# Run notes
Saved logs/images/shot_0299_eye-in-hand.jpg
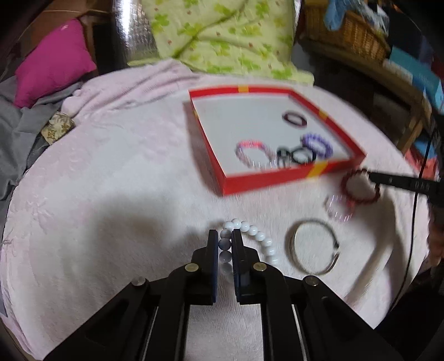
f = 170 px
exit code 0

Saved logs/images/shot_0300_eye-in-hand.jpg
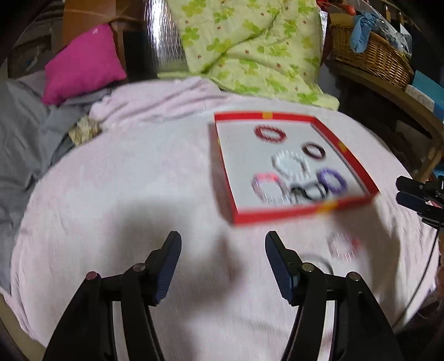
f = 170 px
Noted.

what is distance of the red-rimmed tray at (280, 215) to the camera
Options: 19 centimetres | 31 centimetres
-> 19 centimetres
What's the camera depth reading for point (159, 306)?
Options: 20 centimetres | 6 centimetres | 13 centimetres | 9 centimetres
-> 13 centimetres
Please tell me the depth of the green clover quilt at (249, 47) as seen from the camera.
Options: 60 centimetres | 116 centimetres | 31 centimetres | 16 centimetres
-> 60 centimetres
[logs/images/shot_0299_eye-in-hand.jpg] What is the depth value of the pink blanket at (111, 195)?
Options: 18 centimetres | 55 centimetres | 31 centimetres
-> 18 centimetres
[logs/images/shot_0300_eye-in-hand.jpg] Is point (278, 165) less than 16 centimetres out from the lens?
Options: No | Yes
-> No
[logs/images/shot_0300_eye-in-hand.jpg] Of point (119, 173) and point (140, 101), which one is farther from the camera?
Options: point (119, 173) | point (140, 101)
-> point (140, 101)
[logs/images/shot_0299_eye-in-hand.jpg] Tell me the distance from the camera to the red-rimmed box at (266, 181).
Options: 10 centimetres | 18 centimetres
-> 18 centimetres
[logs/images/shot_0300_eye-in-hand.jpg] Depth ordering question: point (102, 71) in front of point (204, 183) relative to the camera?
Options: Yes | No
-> No
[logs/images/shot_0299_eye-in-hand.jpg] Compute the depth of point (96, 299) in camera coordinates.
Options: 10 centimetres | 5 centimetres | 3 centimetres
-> 10 centimetres
